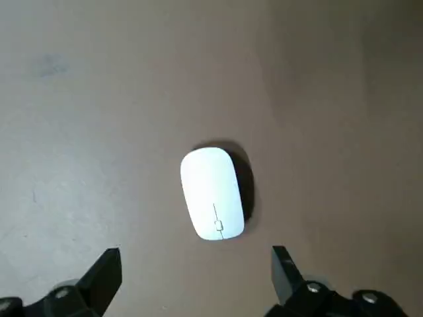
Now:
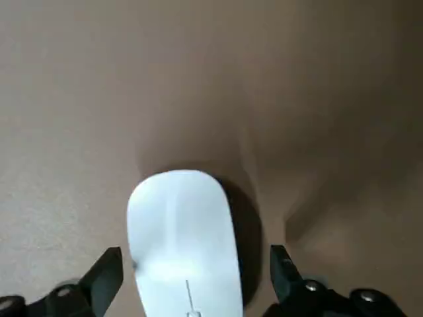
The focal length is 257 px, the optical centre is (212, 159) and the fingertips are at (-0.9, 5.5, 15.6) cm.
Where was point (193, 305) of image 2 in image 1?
[218, 217]
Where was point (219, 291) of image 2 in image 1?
[231, 213]
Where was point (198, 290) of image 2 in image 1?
[220, 209]
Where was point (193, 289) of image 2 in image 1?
[217, 208]
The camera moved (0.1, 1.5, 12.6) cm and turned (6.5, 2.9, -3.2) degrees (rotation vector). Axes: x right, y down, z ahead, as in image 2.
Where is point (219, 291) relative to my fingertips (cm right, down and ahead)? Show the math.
Match in image 1: (231, 213)
Lens distortion: small
Without the rotation = (231, 213) rotated by (-6.5, -2.9, 3.2) degrees = (214, 245)
Disparity in y = 245 - 291 = -46 px
Pixels from centre = 245 - 159 = 86 px
Depth = (focal length * move down - pixels from centre * move ahead) / disparity = (257 * 1.5 - 86 * 12.6) / (-46) = (385.5 - 1083.6) / (-46) = -698.1 / (-46) = 15.2 cm
Right of the camera = (x - centre x) * depth / focal length = (219 - 212) * 15.2 / 257 = 0.4 cm
Down from the camera = (y - centre y) * depth / focal length = (291 - 159) * 15.2 / 257 = 7.8 cm
From the fingertips = (right, down, depth) - fingertips = (0.4, 7.8, 15.2) - (-0.9, 5.5, 15.6) = (1.3, 2.3, -0.4) cm
Would closing now pinch that exact spot? no
